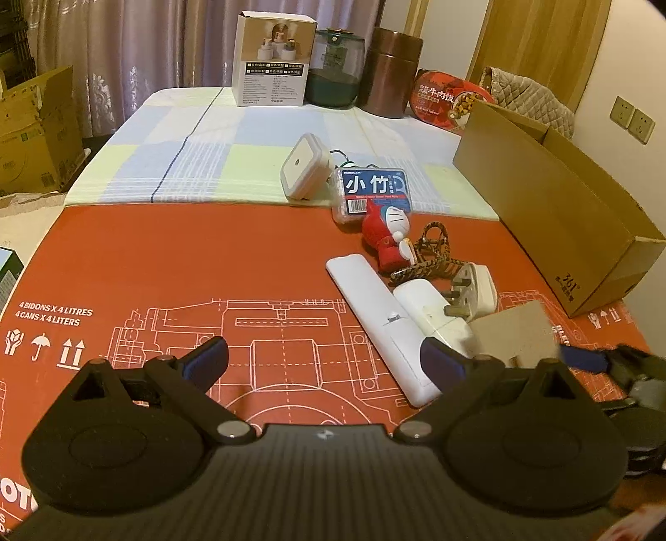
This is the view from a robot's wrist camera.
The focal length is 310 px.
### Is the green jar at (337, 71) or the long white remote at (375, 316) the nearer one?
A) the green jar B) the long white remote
B) the long white remote

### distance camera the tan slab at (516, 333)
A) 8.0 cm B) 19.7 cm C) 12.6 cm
B) 19.7 cm

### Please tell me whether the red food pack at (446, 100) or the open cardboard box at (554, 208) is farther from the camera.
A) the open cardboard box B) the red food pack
B) the red food pack

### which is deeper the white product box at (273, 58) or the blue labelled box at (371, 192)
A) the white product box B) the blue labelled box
A) the white product box

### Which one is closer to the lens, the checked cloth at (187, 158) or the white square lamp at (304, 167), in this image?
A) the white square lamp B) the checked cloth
A) the white square lamp

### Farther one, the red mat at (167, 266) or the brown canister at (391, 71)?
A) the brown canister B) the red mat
A) the brown canister

